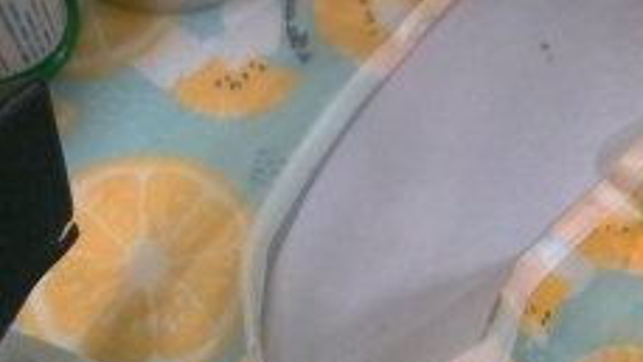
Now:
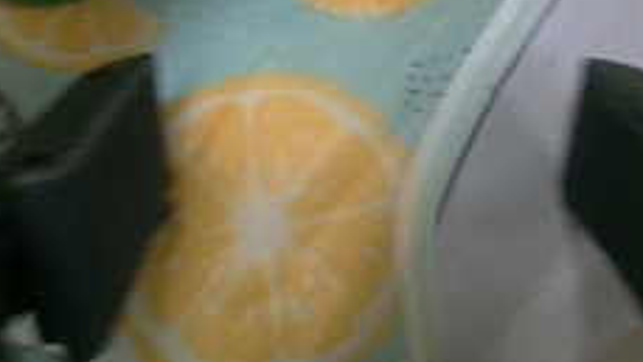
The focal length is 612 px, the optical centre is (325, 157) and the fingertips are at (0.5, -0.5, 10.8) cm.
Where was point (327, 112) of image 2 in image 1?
[198, 183]
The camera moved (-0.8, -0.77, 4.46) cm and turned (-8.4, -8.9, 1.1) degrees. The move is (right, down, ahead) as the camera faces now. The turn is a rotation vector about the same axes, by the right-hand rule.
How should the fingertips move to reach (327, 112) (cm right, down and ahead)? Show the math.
Same point in image 1: (198, 183)
Lens distortion: small
Without the rotation = (198, 183) rotated by (8.4, 8.9, -1.1) degrees = (294, 95)
Disparity in x = 294 - 327 = -33 px
Pixels from centre = 294 - 325 = -31 px
Depth = (focal length · move right - pixels from centre · move ahead) / disparity = (612 · (-0.8) - (-31) · 4.46) / (-33) = (-489.6 - (-138.26)) / (-33) = -351.34 / (-33) = 10.6 cm
Right of the camera = (x - centre x) · depth / focal length = (327 - 325) · 10.6 / 612 = 0.0 cm
Down from the camera = (y - centre y) · depth / focal length = (112 - 157) · 10.6 / 612 = -0.8 cm
From the fingertips = (right, down, depth) - fingertips = (0.0, -0.8, 10.6) - (0.5, -0.5, 10.8) = (-0.5, -0.3, -0.2) cm
Between the fingers? yes
